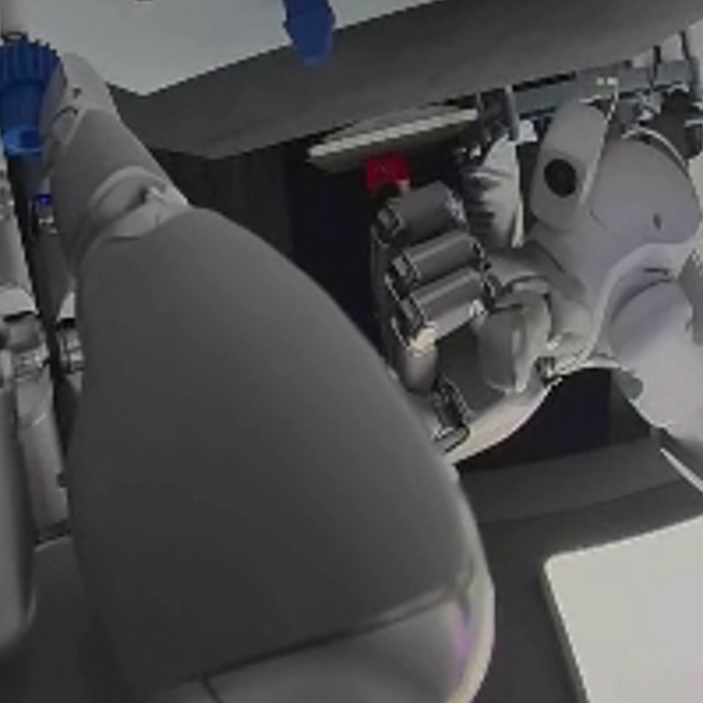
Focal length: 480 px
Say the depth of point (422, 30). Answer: Roughly 28.4 cm
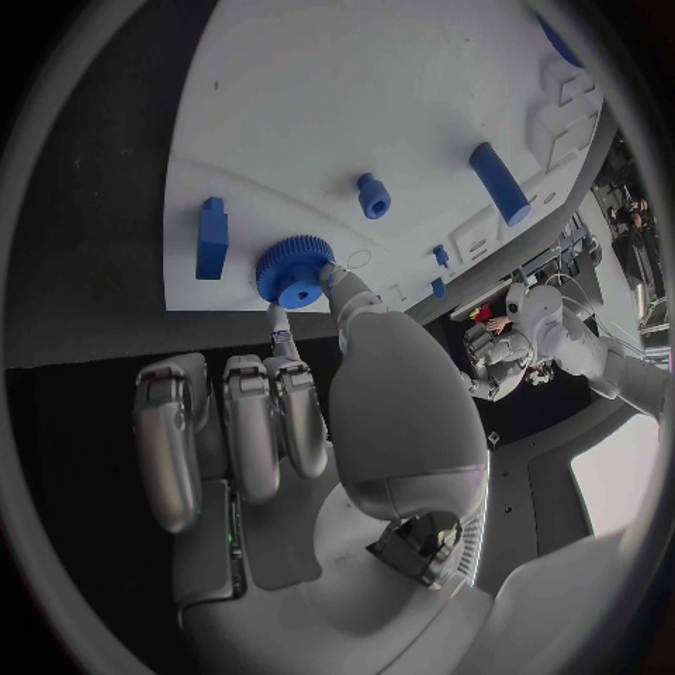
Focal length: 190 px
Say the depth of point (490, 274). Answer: Roughly 38.9 cm
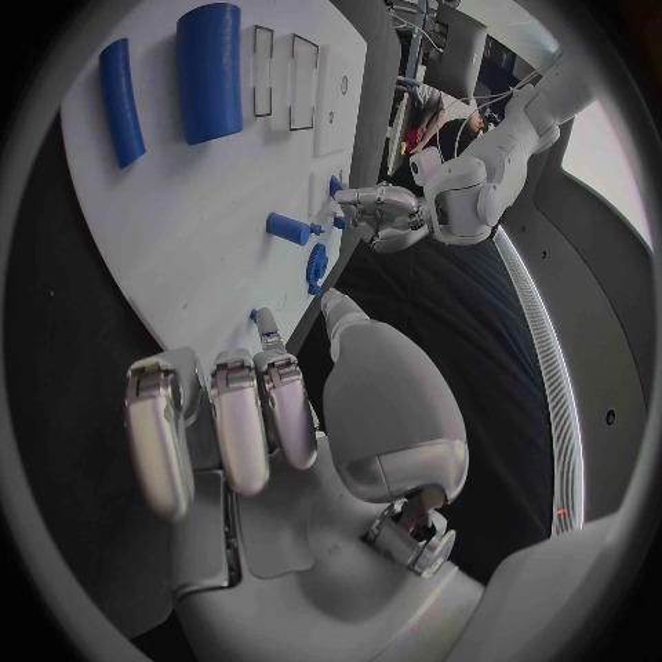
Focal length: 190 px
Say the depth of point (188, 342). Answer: Roughly 10.7 cm
